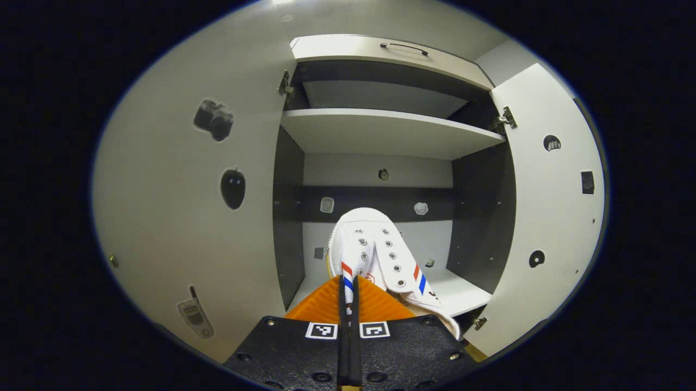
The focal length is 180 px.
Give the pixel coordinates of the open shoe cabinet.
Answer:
(391, 133)

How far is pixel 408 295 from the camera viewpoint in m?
0.13

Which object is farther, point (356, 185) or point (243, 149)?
point (356, 185)

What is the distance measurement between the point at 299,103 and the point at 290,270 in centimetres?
42.8

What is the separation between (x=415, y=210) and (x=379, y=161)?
7.77 inches

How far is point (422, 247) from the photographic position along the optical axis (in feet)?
1.62

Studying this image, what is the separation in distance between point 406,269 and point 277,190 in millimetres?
244

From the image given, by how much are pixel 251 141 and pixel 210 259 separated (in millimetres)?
137

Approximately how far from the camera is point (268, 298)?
183 mm

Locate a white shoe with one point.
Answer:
(375, 255)

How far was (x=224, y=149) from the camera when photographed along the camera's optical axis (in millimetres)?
113

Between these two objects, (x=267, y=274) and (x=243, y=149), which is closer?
(x=243, y=149)

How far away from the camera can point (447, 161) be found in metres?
0.49

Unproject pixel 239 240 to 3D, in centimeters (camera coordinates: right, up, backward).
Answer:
(-10.5, -4.7, -14.2)

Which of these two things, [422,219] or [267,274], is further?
[422,219]

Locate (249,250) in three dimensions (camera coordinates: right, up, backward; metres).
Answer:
(-0.105, -0.065, -0.158)

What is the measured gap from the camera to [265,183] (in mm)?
201

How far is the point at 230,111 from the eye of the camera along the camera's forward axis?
0.355ft

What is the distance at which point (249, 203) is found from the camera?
0.16 m
